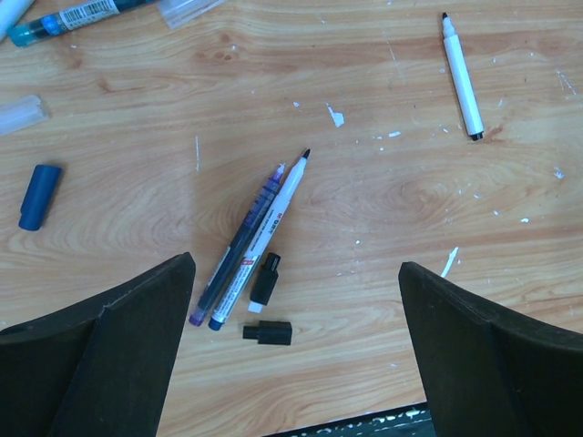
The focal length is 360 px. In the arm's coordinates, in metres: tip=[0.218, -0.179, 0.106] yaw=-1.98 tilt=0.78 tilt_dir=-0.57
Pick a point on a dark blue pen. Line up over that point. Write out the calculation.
Dark blue pen: at (264, 200)
Going straight down, the gripper lands at: (275, 234)
Gap right in the picture ≈ -0.008 m
Gap up in the picture ≈ 0.024 m
Picture right, in the arm's axes = (cos(yaw), sin(yaw)) = (cos(-1.98), sin(-1.98)) = (-0.398, -0.917)
Picture up, in the arm's axes = (-sin(yaw), cos(yaw)) = (0.917, -0.398)
Move = gap right · picture right + gap up · picture up = -0.008 · (-0.398, -0.917) + 0.024 · (0.917, -0.398) = (0.025, -0.002) m
Goal = tip + move = (0.218, -0.179) + (0.025, -0.002) = (0.243, -0.181) m
Length of the move = √(0.025² + (-0.002)²) = 0.025 m
Already lined up (within 0.02 m)? 0.025 ≥ 0.02, so no
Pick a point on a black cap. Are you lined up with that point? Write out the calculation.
Black cap: at (270, 332)
Going straight down, the gripper lands at: (275, 234)
Gap right in the picture ≈ -0.004 m
Gap up in the picture ≈ -0.066 m
Picture right, in the arm's axes = (cos(yaw), sin(yaw)) = (cos(-1.98), sin(-1.98)) = (-0.398, -0.917)
Picture up, in the arm's axes = (-sin(yaw), cos(yaw)) = (0.917, -0.398)
Move = gap right · picture right + gap up · picture up = -0.004 · (-0.398, -0.917) + (-0.066) · (0.917, -0.398) = (-0.059, 0.030) m
Goal = tip + move = (0.218, -0.179) + (-0.059, 0.030) = (0.159, -0.149) m
Length of the move = √((-0.059)² + 0.030²) = 0.066 m
Lined up (within 0.02 m)? 0.066 ≥ 0.02, so no
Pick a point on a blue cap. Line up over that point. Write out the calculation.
Blue cap: at (46, 175)
Going straight down, the gripper lands at: (275, 234)
Gap right in the picture ≈ -0.137 m
Gap up in the picture ≈ 0.037 m
Picture right, in the arm's axes = (cos(yaw), sin(yaw)) = (cos(-1.98), sin(-1.98)) = (-0.398, -0.917)
Picture up, in the arm's axes = (-sin(yaw), cos(yaw)) = (0.917, -0.398)
Move = gap right · picture right + gap up · picture up = -0.137 · (-0.398, -0.917) + 0.037 · (0.917, -0.398) = (0.088, 0.111) m
Goal = tip + move = (0.218, -0.179) + (0.088, 0.111) = (0.306, -0.068) m
Length of the move = √(0.088² + 0.111²) = 0.142 m
Already lined up (within 0.02 m)? 0.142 ≥ 0.02, so no
